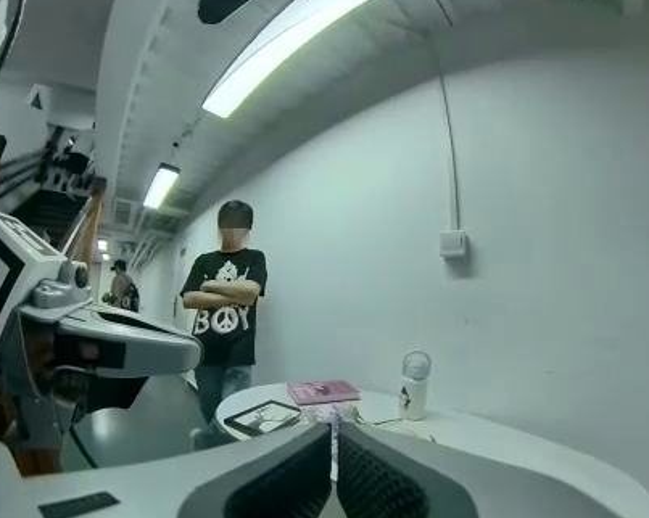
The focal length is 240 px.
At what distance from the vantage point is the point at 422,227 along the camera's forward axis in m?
0.891

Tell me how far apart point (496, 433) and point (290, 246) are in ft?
4.321

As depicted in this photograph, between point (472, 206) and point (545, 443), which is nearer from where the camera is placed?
point (545, 443)

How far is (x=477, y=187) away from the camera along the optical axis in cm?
77.1

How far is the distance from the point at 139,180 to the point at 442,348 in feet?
12.538

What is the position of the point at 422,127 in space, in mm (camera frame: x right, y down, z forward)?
(410, -581, 984)

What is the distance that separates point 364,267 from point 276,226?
0.798 meters

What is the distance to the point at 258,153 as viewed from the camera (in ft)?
6.909

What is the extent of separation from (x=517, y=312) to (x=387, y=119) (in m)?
1.028

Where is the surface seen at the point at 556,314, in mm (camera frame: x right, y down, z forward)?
(656, 125, 512)

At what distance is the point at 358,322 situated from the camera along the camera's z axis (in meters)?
1.002

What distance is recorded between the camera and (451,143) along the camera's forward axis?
874mm

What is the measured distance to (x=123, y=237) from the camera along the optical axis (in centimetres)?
458.1

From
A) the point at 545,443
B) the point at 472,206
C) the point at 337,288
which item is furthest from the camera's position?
the point at 337,288

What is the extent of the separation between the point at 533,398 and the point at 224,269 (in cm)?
143.3

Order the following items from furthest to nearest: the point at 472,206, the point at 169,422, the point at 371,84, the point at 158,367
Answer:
the point at 169,422 → the point at 371,84 → the point at 472,206 → the point at 158,367

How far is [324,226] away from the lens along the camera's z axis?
1.282m

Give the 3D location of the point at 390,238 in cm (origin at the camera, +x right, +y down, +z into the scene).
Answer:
(26.6, -8.6, 98.1)

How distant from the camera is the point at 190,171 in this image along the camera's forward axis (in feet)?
9.214

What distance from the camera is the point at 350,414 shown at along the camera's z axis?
18.57 inches

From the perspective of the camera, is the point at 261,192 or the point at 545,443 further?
the point at 261,192

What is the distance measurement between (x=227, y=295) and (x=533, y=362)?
49.95 inches

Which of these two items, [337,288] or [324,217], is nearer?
[337,288]
